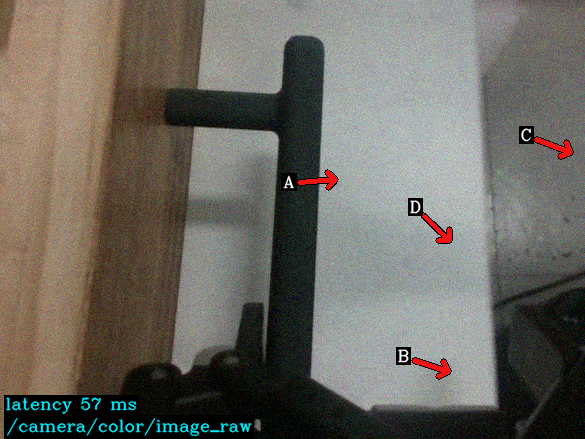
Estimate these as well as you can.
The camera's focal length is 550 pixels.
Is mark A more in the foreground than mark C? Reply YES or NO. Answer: YES
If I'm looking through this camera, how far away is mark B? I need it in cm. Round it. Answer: about 25 cm
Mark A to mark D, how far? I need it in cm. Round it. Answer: about 6 cm
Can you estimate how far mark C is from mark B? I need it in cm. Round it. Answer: about 76 cm
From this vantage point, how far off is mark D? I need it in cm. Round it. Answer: about 26 cm
